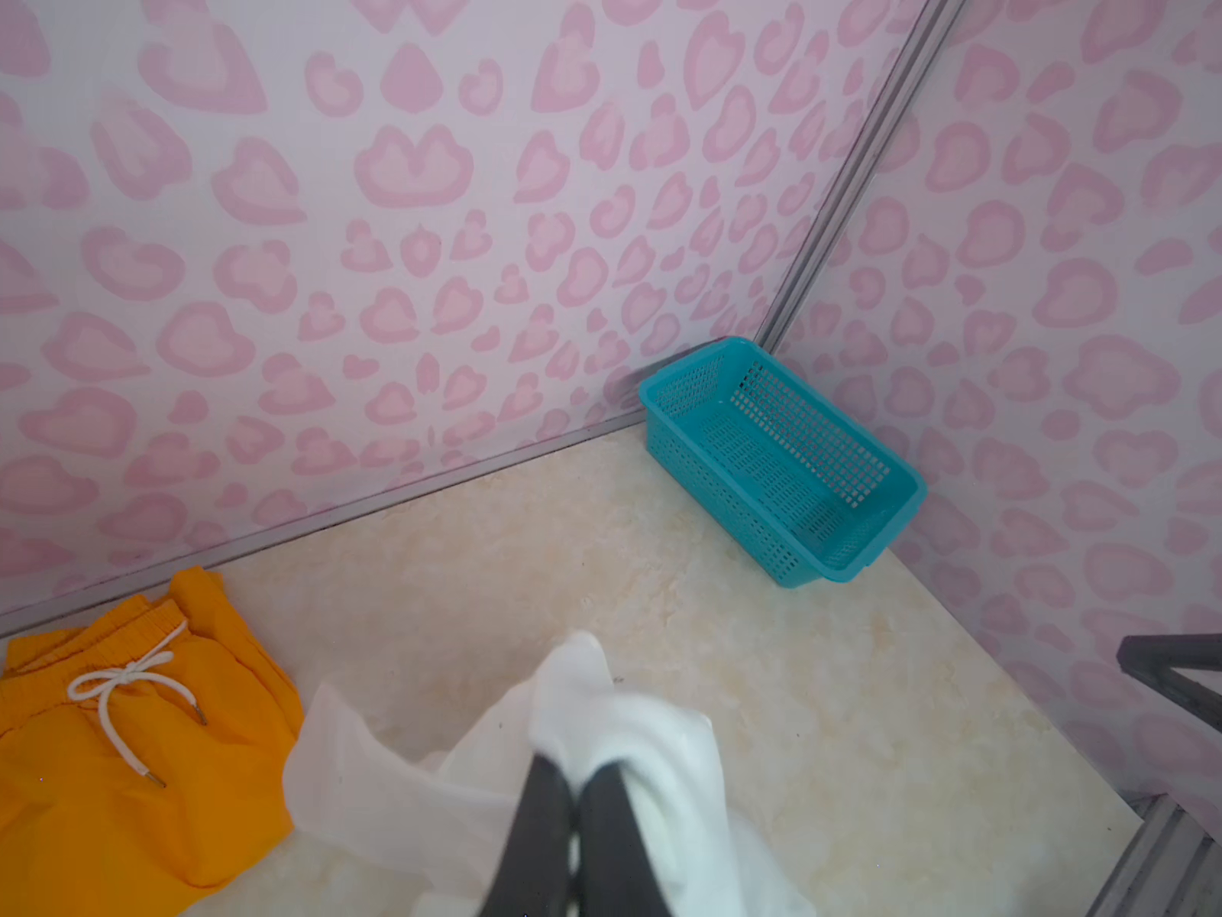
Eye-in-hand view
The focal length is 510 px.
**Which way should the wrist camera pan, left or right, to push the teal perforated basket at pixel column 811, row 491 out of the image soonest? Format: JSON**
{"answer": "left"}

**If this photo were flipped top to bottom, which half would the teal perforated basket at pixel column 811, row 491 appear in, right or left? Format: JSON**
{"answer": "right"}

